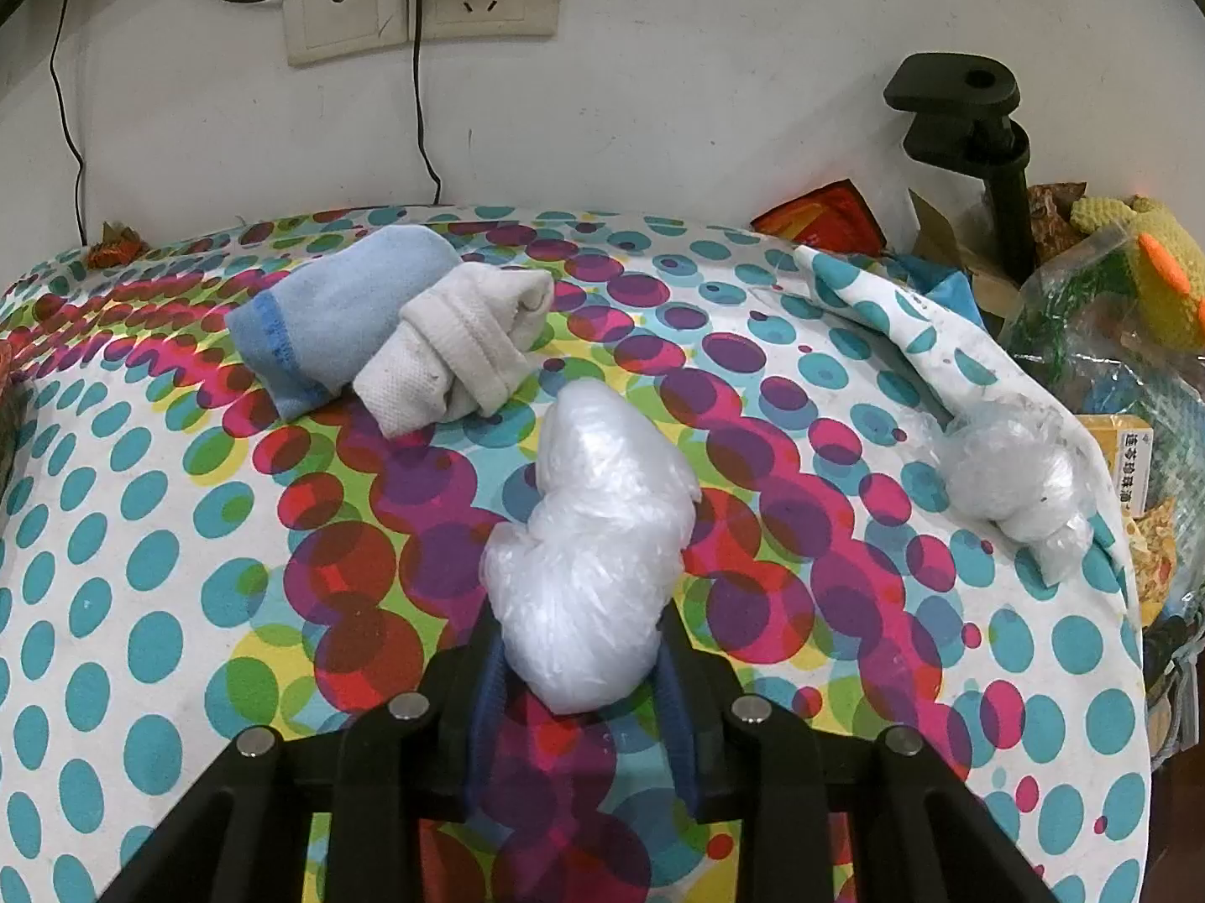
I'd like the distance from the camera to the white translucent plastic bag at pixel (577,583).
101 millimetres
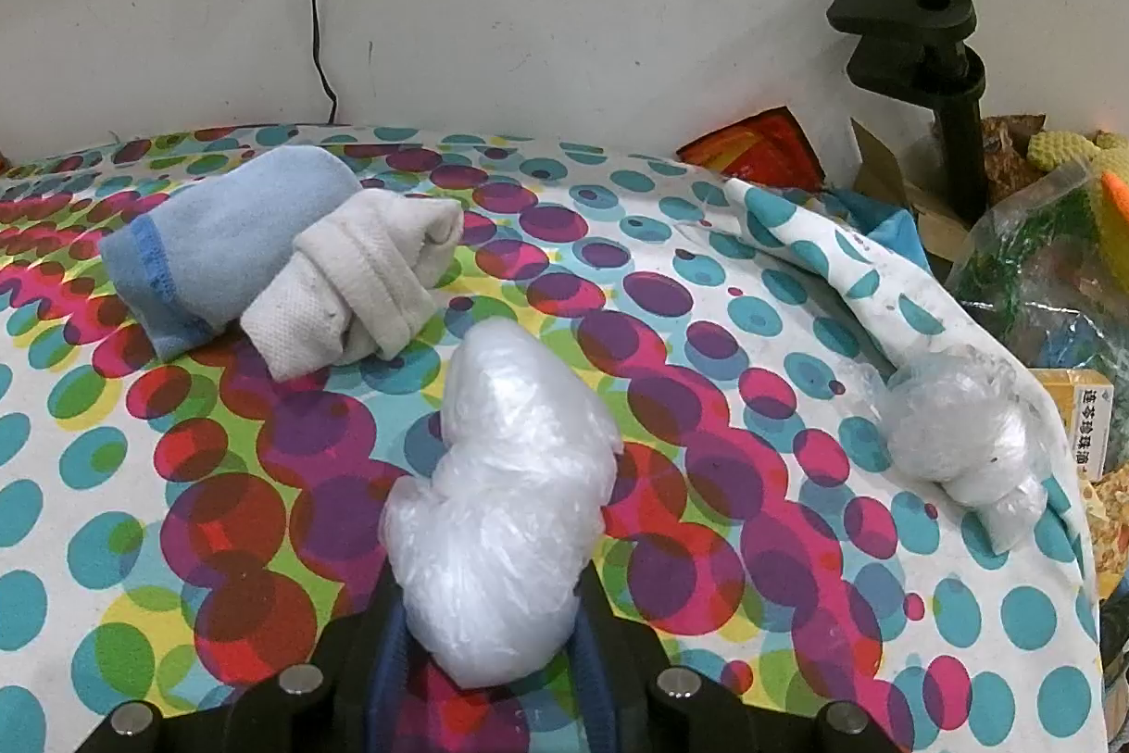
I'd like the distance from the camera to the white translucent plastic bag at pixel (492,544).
101 millimetres
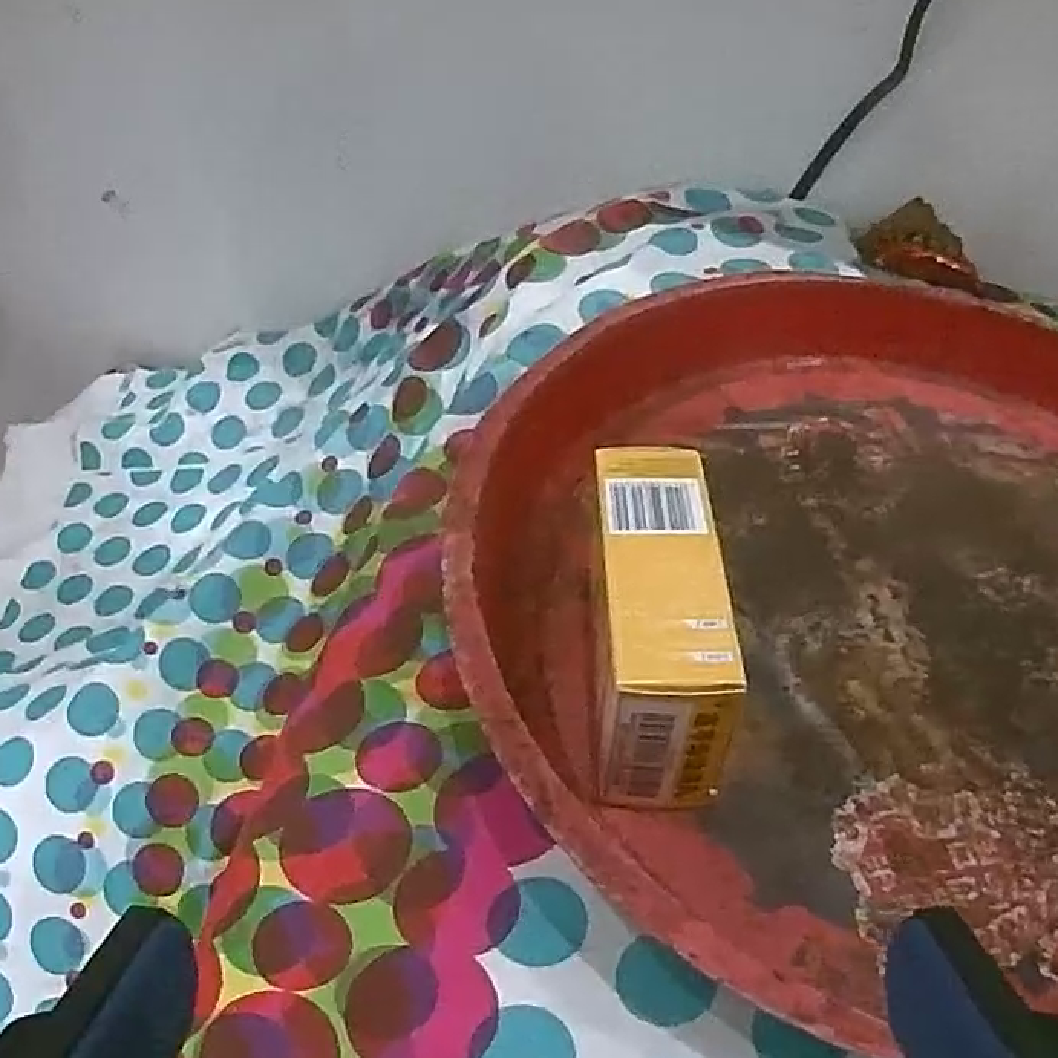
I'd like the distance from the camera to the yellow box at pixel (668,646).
214 millimetres
